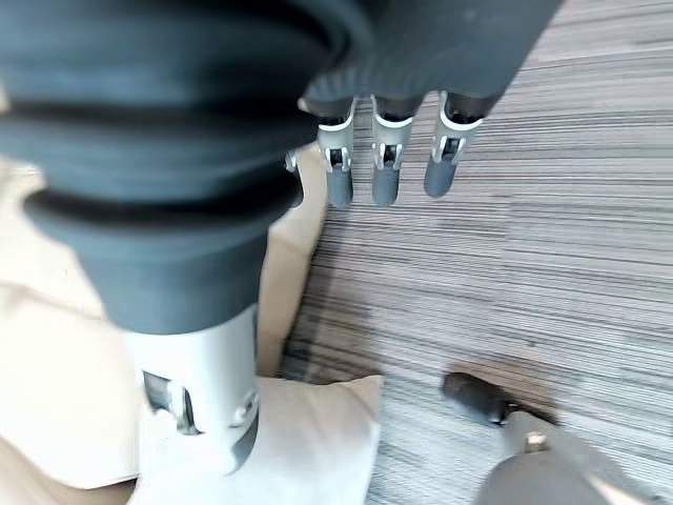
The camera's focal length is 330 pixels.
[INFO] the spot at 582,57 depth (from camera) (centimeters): 64
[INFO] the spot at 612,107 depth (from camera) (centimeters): 60
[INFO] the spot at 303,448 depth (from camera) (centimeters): 42
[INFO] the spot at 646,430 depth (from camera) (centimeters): 47
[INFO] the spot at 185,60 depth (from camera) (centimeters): 4
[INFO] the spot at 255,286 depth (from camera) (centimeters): 9
